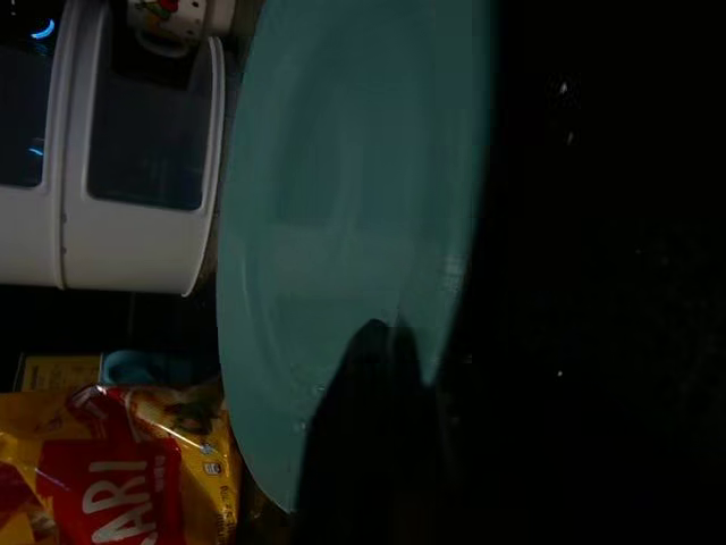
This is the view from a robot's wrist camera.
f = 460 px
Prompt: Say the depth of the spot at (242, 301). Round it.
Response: Around 23 centimetres.

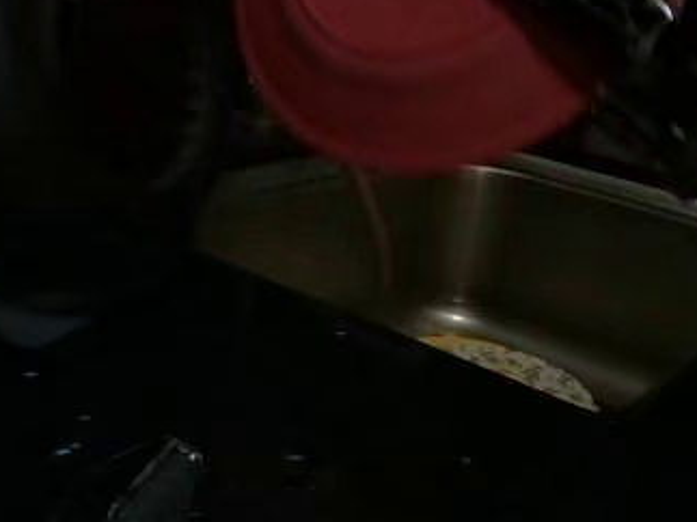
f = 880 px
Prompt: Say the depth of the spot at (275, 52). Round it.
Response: Around 37 centimetres.

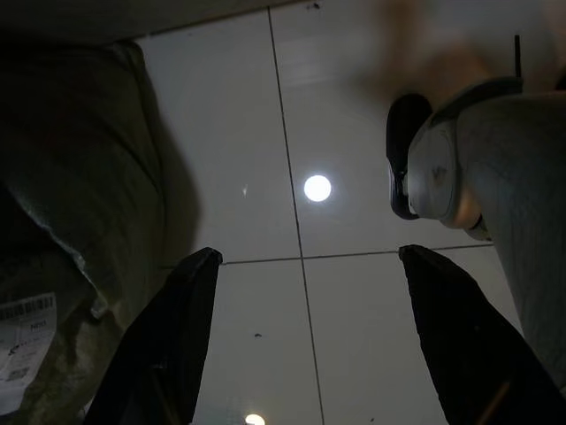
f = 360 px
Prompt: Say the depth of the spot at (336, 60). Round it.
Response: Around 57 centimetres.

